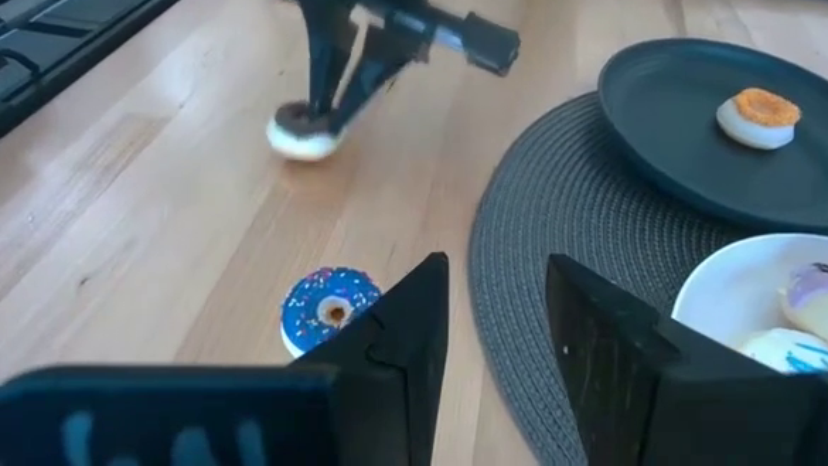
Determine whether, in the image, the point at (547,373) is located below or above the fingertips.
Below.

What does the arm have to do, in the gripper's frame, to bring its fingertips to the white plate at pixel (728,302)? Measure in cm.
right by 12.8, down by 6.8, forward by 10.5

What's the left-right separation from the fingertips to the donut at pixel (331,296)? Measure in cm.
left by 6.6

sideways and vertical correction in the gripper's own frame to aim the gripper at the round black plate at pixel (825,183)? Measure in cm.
right by 22.8, down by 2.9

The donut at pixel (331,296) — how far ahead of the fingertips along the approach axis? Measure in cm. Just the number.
9.0

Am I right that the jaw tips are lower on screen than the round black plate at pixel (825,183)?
Yes.

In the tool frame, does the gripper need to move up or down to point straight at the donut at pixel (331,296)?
down

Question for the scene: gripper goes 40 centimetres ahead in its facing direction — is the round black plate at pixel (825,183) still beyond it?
No.

